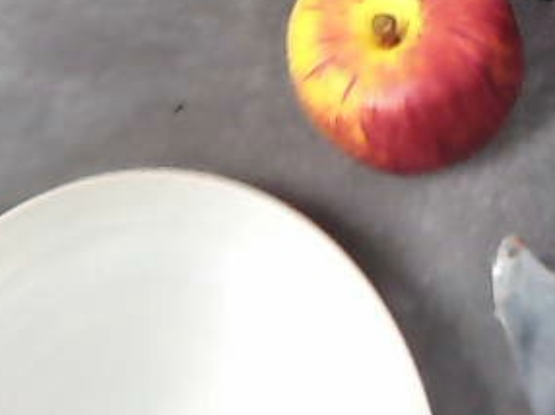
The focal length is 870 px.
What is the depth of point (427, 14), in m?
0.251
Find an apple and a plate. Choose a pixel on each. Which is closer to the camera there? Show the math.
Apple: pixel (406, 57), depth ≈ 24.9 cm
Plate: pixel (152, 338), depth ≈ 30.1 cm
Comparison: 24.9 < 30.1
Answer: apple
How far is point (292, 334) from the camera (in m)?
0.276
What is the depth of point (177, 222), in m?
0.300
